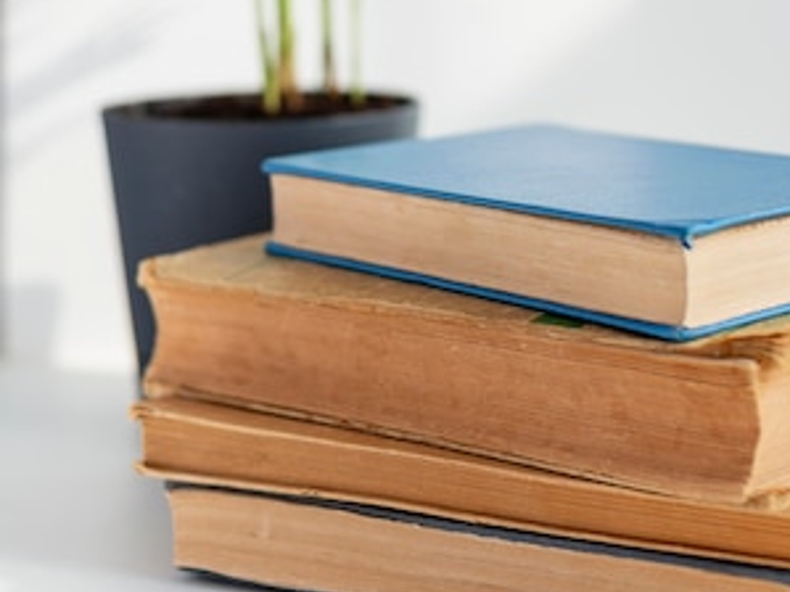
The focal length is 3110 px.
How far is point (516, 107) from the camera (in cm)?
118.2
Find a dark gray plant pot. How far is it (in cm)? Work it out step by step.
Pixel: (215, 173)
Opposite edges: (117, 218), (413, 99)
Span in pixels = √((413 − 117)² + (218 − 99)²) = 319 px
True span ≈ 10.1 cm
Depth = focal length × true span ÷ span in pixels = 3110 × 10.1 ÷ 319 = 98.5 cm
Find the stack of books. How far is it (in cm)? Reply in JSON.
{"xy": [611, 397], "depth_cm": 76.6}
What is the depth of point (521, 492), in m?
0.78
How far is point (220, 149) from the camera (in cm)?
97.8
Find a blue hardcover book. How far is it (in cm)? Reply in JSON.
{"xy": [606, 580], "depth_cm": 76.7}
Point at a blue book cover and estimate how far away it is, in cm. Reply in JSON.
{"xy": [609, 210], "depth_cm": 77.4}
